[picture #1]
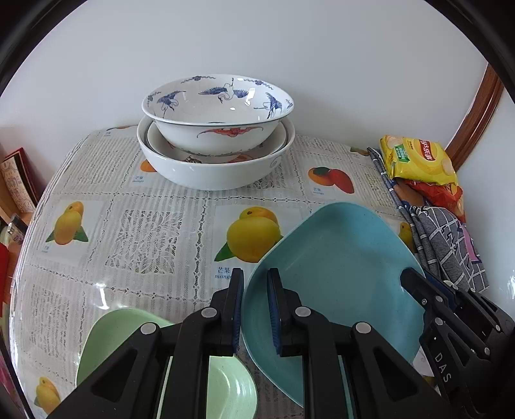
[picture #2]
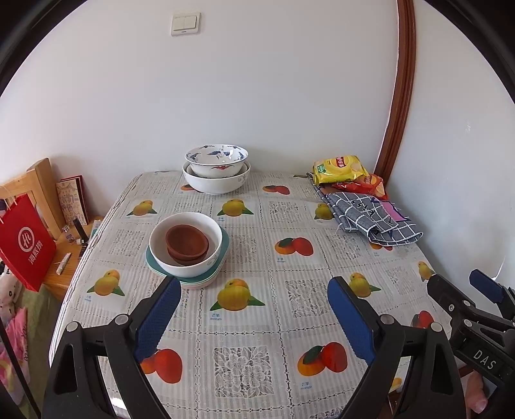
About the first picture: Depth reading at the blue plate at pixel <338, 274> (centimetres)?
about 14.0 cm
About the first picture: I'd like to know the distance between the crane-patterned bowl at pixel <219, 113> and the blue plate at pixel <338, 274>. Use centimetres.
about 26.6 cm
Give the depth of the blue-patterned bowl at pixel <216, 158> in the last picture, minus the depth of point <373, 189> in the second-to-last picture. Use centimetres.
30.1 cm
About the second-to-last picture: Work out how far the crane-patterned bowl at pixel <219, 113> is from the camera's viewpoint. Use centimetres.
about 26.2 cm
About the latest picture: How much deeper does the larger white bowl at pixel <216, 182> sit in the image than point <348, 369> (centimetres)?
about 26.1 cm
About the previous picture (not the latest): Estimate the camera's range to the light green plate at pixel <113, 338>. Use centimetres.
about 11.4 cm
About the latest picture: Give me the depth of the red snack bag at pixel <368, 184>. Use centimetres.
about 57.4 cm
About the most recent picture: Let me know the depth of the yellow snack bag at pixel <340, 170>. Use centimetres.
about 57.8 cm
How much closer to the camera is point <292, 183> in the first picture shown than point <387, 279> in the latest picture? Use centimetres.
9.1 cm
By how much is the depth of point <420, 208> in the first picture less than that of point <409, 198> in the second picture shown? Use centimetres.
35.1 cm
